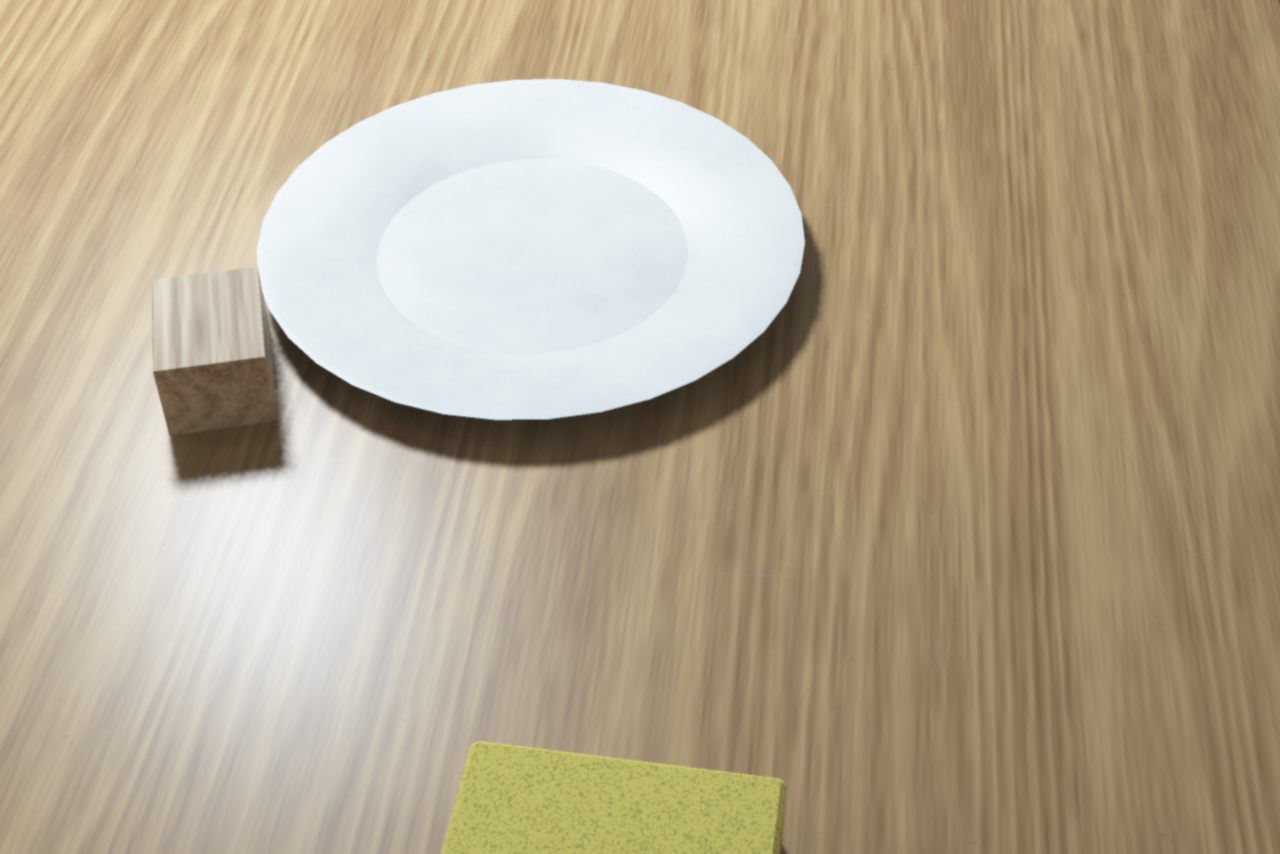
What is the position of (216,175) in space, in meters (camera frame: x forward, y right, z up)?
(0.915, -0.209, 0.124)

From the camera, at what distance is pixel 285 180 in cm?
91.1

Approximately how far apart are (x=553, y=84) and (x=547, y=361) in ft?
0.660

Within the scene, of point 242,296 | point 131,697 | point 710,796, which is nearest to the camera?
point 710,796

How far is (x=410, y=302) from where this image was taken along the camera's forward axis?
83.7 cm

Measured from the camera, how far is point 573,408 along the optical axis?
77.0cm

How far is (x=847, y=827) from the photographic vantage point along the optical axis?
2.098 feet

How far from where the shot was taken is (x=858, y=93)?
0.961m

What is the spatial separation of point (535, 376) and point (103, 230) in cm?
24.1

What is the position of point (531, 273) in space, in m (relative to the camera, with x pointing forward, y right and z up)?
(0.851, -0.050, 0.071)

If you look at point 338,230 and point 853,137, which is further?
point 853,137

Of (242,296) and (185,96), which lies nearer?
(242,296)

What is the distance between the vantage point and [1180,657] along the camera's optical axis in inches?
27.25

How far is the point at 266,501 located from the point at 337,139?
0.231m

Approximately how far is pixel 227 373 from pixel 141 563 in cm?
8.7

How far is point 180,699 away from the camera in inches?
26.84

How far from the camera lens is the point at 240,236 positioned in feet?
2.885
